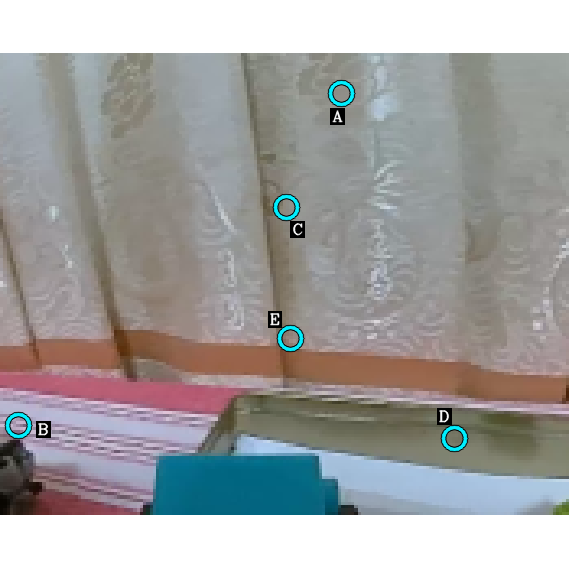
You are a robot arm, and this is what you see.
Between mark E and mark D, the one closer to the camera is mark D.
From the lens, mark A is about 0.34 metres away.
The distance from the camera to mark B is 0.33 metres.
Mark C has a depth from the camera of 0.38 metres.
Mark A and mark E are 0.21 metres apart.
